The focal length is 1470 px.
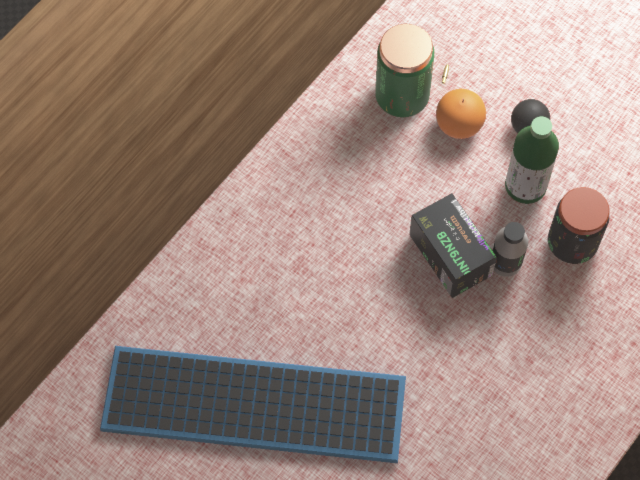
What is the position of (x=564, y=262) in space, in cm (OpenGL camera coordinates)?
(37.3, -3.4, -224.0)

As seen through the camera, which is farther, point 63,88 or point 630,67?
point 630,67

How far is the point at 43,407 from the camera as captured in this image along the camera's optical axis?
7.070 feet

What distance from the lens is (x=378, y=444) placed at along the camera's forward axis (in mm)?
2109

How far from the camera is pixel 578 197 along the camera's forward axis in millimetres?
2153

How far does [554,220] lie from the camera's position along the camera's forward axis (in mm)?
2179

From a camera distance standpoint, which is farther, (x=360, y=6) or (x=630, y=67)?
(x=360, y=6)

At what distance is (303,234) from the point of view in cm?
226.4

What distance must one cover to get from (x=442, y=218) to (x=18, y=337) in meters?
0.859

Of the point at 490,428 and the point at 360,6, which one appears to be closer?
the point at 490,428

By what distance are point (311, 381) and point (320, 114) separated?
45.5cm

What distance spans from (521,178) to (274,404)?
50.3cm

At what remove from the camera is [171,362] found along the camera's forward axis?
216.3 cm

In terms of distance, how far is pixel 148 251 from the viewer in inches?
113.76

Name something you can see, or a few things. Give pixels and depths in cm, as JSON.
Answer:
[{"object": "jar", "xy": [578, 225], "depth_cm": 213.5}, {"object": "bottle", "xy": [510, 249], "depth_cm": 215.2}]

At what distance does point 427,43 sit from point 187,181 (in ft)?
2.520

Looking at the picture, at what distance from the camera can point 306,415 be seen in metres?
2.128

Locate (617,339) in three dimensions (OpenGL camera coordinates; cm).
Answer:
(44.4, -14.8, -218.9)
